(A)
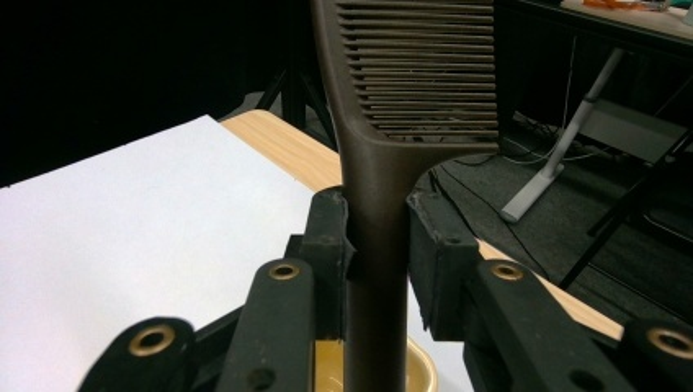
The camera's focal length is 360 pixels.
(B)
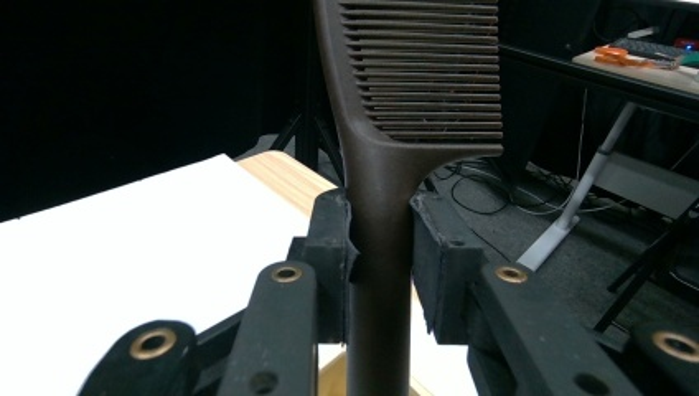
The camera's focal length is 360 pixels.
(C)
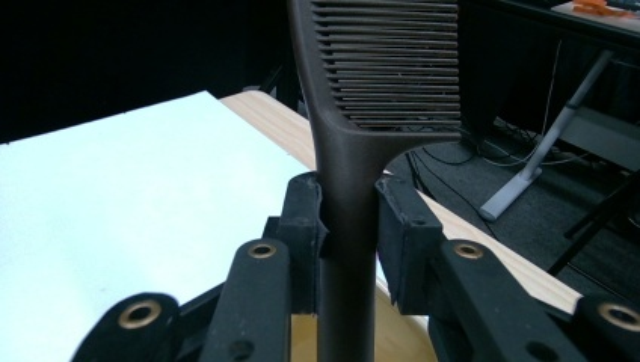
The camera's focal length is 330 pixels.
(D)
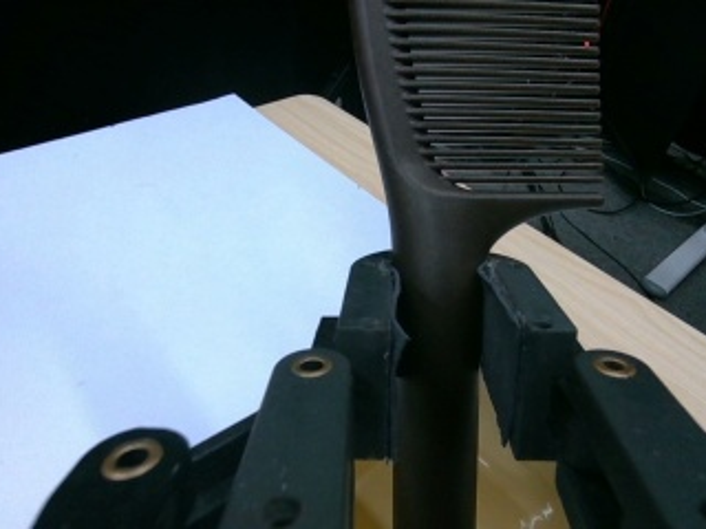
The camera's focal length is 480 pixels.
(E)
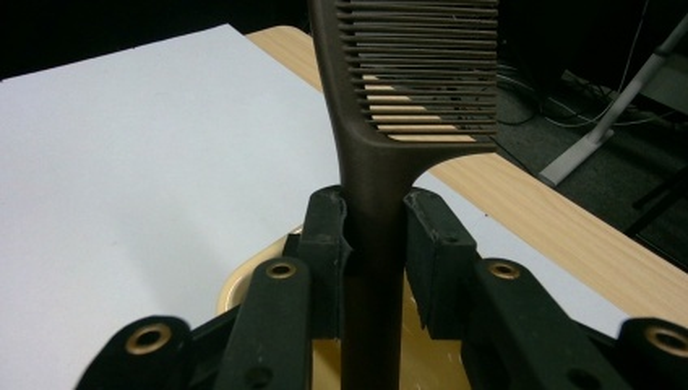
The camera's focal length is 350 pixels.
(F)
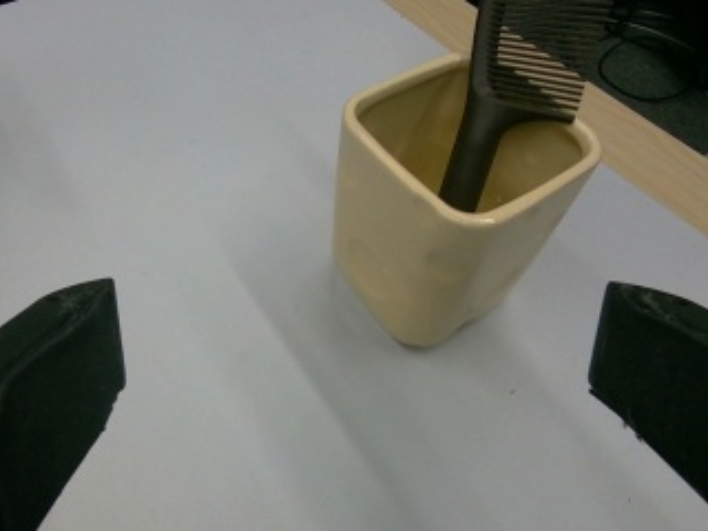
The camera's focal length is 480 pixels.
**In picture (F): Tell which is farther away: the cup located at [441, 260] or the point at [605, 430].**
the point at [605, 430]

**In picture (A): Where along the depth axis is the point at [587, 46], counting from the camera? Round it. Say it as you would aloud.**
one hundred thirty-one centimetres

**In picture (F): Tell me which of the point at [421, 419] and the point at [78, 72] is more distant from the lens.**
the point at [78, 72]

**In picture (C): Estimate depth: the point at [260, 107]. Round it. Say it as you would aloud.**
fifty-one centimetres

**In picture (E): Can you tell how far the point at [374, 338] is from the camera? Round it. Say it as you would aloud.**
nine centimetres

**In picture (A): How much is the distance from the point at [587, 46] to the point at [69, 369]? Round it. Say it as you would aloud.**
one hundred sixty-six centimetres

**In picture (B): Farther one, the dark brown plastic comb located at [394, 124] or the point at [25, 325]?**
the point at [25, 325]

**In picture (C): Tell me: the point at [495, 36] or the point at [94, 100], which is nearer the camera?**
the point at [94, 100]

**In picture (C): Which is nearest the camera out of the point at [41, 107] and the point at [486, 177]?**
the point at [41, 107]

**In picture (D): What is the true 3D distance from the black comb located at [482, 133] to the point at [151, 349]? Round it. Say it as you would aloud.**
twenty-four centimetres

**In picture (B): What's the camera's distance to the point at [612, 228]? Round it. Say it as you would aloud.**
one hundred fifty-two centimetres

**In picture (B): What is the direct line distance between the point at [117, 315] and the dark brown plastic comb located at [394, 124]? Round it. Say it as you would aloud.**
thirty-two centimetres

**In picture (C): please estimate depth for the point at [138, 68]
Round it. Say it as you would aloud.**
eighty-six centimetres

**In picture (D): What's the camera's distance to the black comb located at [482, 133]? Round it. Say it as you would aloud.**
nine centimetres

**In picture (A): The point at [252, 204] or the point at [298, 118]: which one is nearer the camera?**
the point at [252, 204]

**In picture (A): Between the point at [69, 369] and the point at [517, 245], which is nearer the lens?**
the point at [69, 369]

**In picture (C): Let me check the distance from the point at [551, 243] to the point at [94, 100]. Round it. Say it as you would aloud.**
one hundred fifty-two centimetres

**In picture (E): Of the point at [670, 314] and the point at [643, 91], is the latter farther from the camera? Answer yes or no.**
yes

